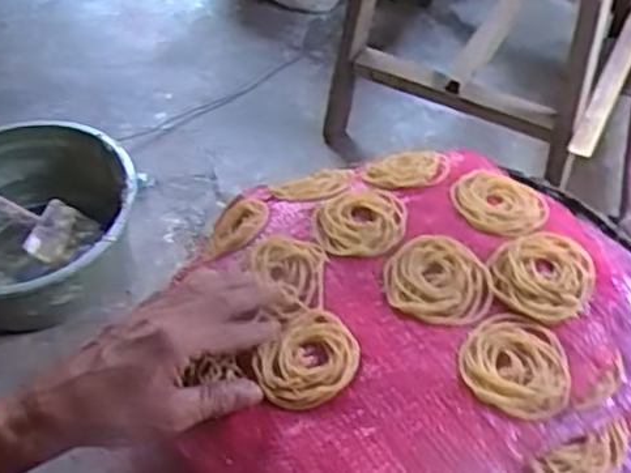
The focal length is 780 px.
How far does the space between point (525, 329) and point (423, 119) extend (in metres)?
1.205

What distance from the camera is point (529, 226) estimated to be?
1.915 ft

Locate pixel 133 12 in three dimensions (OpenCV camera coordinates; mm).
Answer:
(-550, -679, 2347)

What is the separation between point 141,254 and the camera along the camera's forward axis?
160.2cm

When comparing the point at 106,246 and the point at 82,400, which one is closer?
the point at 82,400

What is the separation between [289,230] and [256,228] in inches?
1.10

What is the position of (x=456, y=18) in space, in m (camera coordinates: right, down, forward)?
(0.371, -0.574, 2.080)

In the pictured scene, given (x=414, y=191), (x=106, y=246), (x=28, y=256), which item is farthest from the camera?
(x=28, y=256)

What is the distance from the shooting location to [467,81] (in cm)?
149.0

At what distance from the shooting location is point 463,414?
49.6 cm

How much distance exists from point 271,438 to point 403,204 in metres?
0.213

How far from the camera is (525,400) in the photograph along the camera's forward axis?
49.9cm

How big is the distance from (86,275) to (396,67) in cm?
71.3

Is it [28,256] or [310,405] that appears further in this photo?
[28,256]

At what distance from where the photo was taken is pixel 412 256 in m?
0.571

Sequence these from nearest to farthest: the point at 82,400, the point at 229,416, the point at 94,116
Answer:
the point at 82,400, the point at 229,416, the point at 94,116

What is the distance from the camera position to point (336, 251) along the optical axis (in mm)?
587

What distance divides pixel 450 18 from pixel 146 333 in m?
1.789

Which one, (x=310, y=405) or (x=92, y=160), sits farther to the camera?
(x=92, y=160)

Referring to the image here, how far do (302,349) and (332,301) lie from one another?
0.048 metres

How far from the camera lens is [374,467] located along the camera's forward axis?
47.3 cm

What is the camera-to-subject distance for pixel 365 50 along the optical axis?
5.144ft

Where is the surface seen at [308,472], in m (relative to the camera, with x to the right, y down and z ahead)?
(-0.004, 0.143, 0.475)
